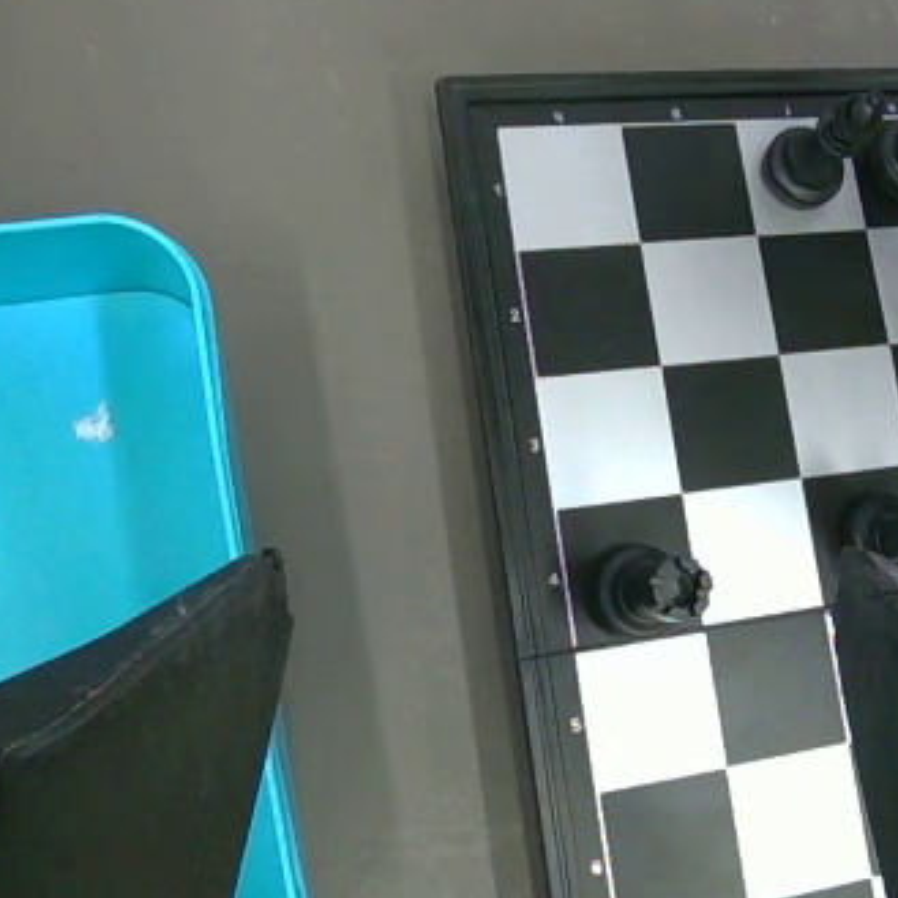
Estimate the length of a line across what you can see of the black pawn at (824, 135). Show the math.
Real size: about 3.6 cm
Endpoints: (781, 203), (851, 95)
Size in pixels = sqrt((851 - 781)^2 + (203 - 95)^2) = 129 px
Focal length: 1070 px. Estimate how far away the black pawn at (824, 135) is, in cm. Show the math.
Depth = focal length * real size / size in pixels = 1070 * 3.6 / 129 = 29.9 cm
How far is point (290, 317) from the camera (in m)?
0.29
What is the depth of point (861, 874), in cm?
28.1
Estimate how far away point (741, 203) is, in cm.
30.7
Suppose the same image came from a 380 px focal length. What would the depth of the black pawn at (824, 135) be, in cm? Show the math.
Depth = focal length * real size / size in pixels = 380 * 3.6 / 129 = 10.6 cm
